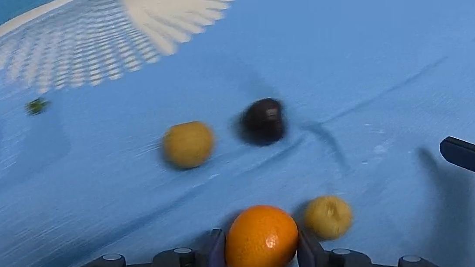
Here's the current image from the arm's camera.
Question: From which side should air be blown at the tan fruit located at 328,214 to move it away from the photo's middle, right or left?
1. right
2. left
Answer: 2

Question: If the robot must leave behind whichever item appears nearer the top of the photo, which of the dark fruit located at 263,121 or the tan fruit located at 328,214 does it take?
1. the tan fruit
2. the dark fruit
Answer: 1

